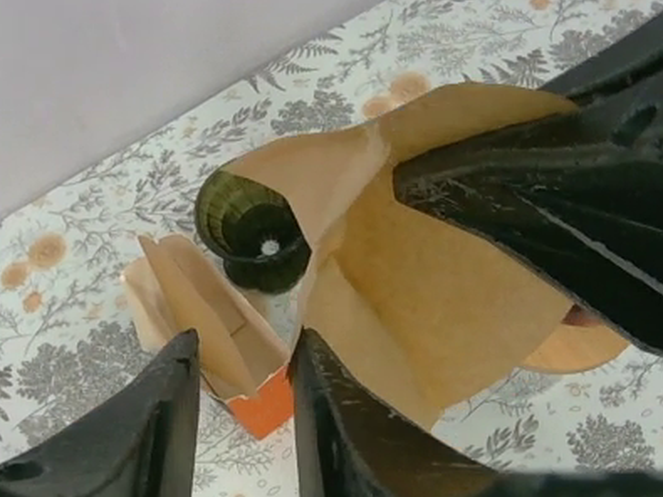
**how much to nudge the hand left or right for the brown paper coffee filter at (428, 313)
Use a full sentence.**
The left/right displacement of the brown paper coffee filter at (428, 313) relative to the tool tip is 5.3 cm right.

